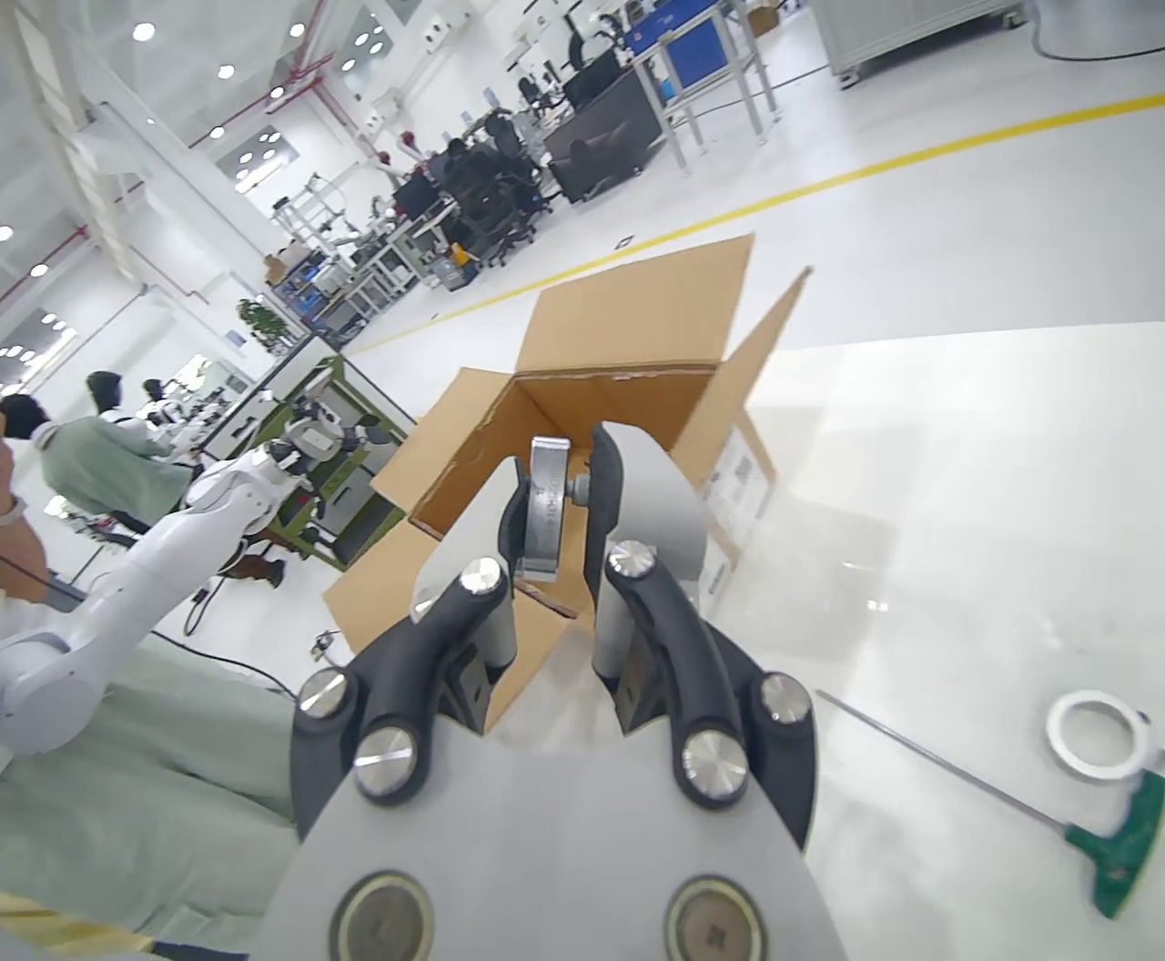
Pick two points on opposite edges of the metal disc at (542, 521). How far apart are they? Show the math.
True size ≈ 4.1 cm
Edges: (536, 580), (553, 437)
Size in the image = √((553 − 536)² + (580 − 437)²) = 144 px
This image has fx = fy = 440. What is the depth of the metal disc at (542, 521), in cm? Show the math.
Distance from the camera = focal length × true size / size in the image = 440 × 4.1 / 144 = 12.5 cm
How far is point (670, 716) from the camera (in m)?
0.066
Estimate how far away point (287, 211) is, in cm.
505.9
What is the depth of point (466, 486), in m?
0.553
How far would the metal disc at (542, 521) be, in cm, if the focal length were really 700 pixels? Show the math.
Distance from the camera = focal length × true size / size in the image = 700 × 4.1 / 144 = 19.9 cm
